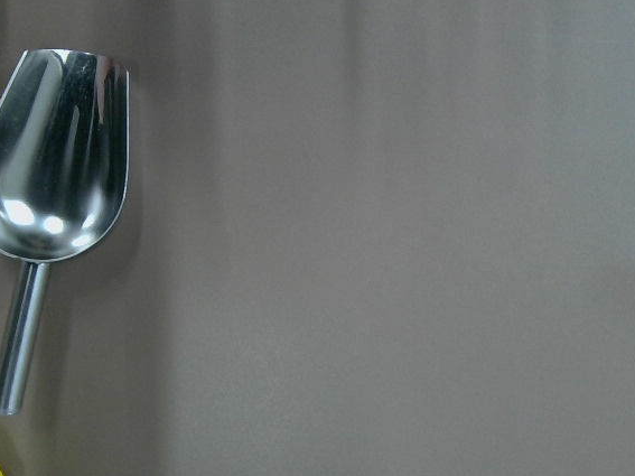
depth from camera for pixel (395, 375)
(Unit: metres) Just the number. 0.39
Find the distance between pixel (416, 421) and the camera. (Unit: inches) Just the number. 16
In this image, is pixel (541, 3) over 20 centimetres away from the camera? Yes.
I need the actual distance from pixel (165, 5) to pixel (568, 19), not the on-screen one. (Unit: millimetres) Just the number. 296
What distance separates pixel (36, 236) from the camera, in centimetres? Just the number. 32
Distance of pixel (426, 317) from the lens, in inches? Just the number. 15
